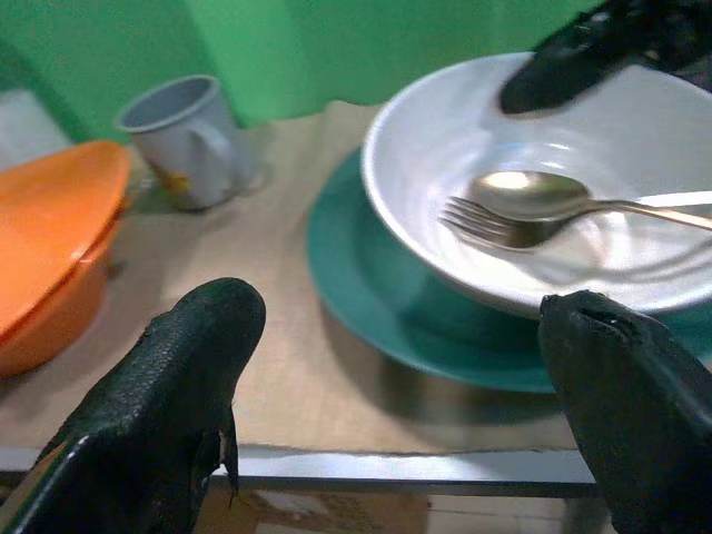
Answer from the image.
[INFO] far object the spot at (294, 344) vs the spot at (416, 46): the spot at (416, 46)
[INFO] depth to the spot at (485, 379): 17.1 cm
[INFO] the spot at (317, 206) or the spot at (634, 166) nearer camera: the spot at (634, 166)
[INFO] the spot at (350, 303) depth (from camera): 22.4 cm
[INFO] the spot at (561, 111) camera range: 24.5 cm
